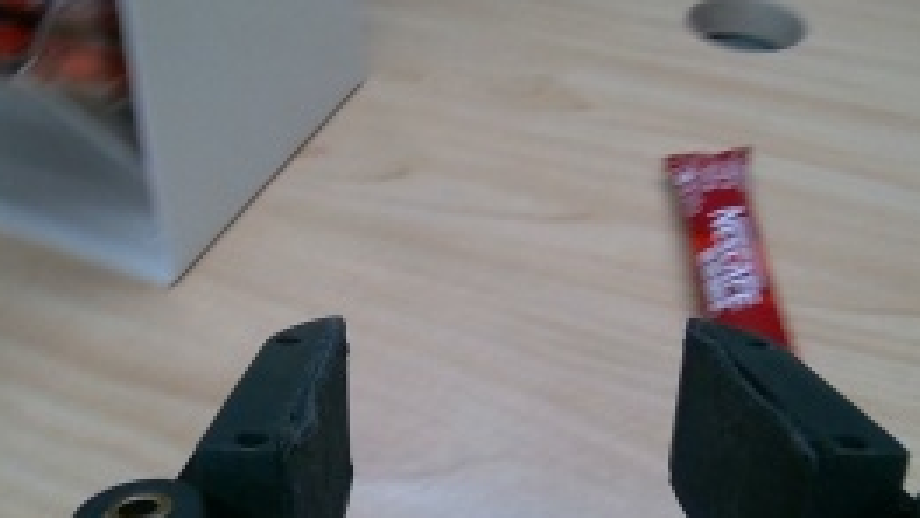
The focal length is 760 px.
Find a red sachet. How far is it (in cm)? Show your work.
Location: (729, 250)
Edges: (689, 261), (765, 244)
Size in the image = √((765 − 689)² + (261 − 244)²) = 78 px
Physical size ≈ 2.1 cm
Distance from the camera = focal length × physical size / size in the image = 760 × 2.1 / 78 = 20.5 cm
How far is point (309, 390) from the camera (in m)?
0.085
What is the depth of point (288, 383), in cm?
8.6
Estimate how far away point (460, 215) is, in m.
0.247
